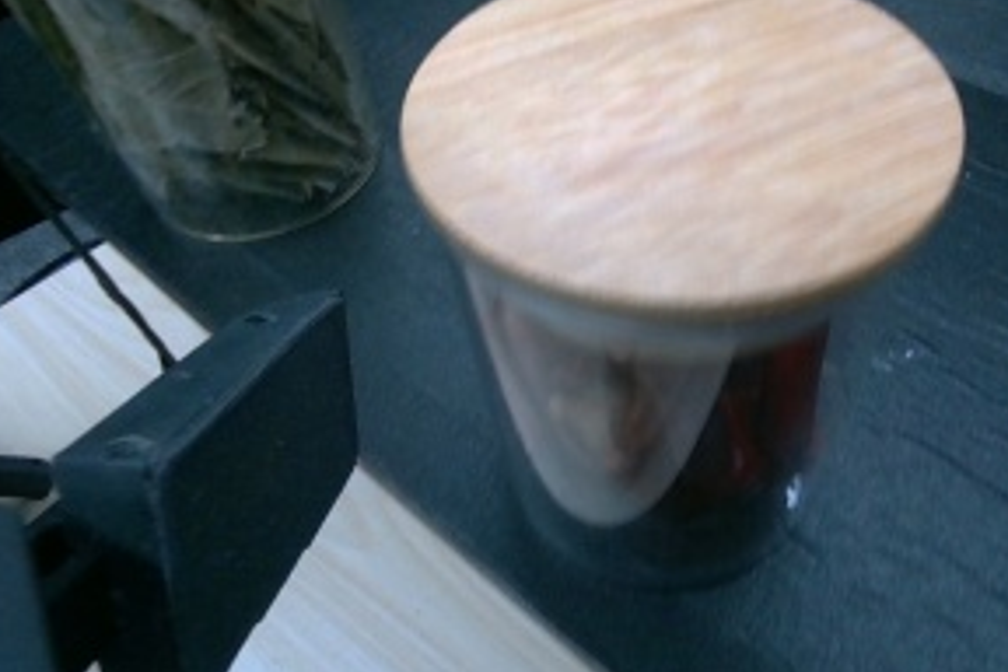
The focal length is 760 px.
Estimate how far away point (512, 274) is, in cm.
7.7
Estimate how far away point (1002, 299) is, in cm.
18.0
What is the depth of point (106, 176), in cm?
21.6
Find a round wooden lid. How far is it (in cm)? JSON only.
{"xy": [684, 124], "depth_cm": 8.9}
